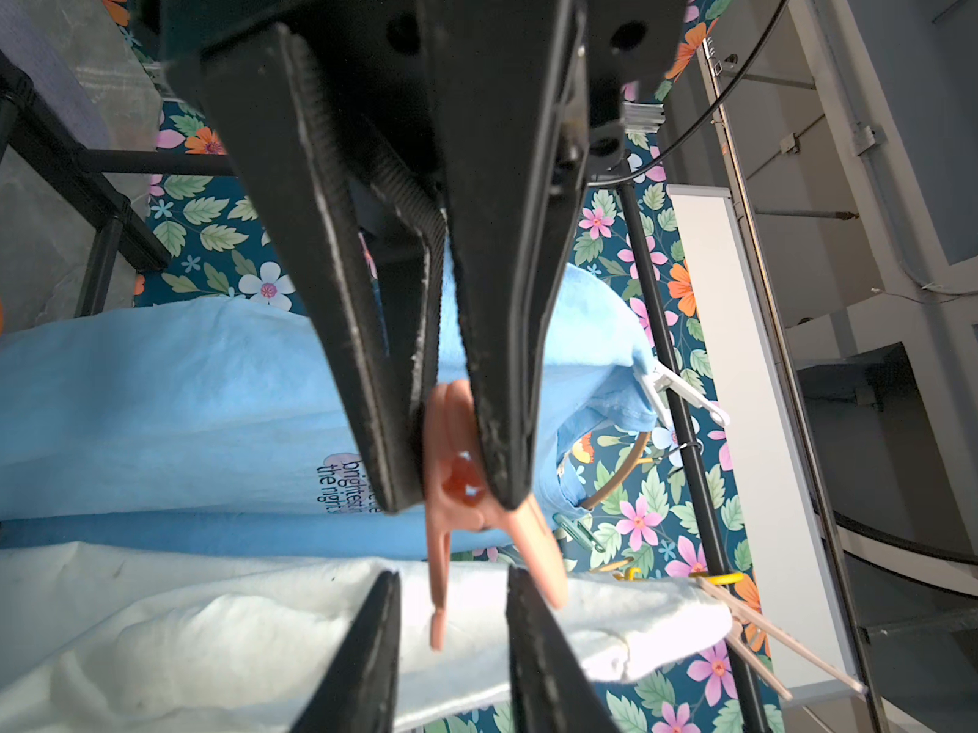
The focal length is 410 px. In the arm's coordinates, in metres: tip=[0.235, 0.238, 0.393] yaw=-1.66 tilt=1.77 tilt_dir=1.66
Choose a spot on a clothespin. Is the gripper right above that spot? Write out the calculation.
Clothespin: pixel (659, 380)
Where the gripper would land: (392, 600)
Offset right in the picture ≈ -0.179 m (measured parallel to the ground, though from here the point appears right of the landing spot)
Offset up in the picture ≈ 0.025 m
Picture right, in the arm's axes = (cos(yaw), sin(yaw)) = (cos(-1.66), sin(-1.66)) = (-0.089, -0.996)
Picture up, in the arm's axes = (-sin(yaw), cos(yaw)) = (0.996, -0.089)
Move = offset right × picture right + offset up × picture up = -0.179 × (-0.089, -0.996) + 0.025 × (0.996, -0.089) = (0.041, 0.176) m
New position = tip + move = (0.235, 0.238) + (0.041, 0.176) = (0.276, 0.414) m
Length of the move = √(0.041² + 0.176²) = 0.181 m
Lined up (within 0.02 m)? 0.181 ≥ 0.02, so no
